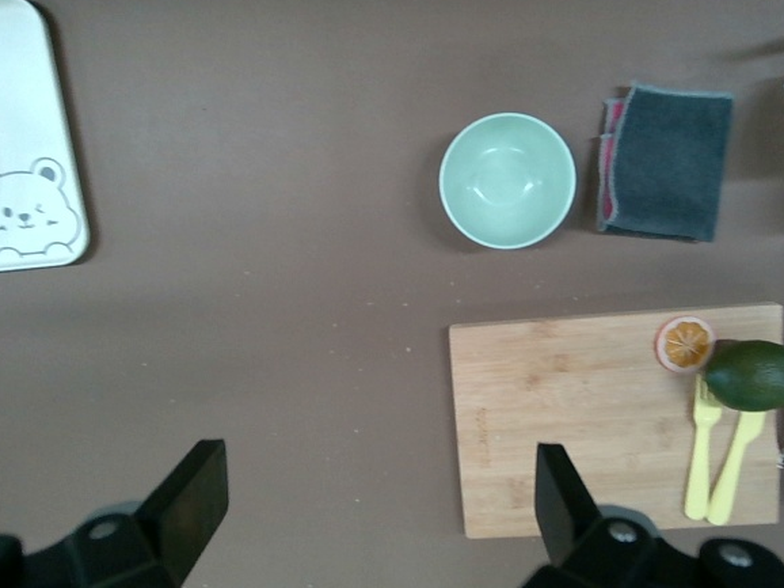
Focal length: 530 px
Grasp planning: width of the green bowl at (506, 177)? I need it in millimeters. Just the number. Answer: 120
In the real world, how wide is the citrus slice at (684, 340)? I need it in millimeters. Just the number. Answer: 56
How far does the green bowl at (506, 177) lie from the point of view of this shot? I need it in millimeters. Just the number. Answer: 503
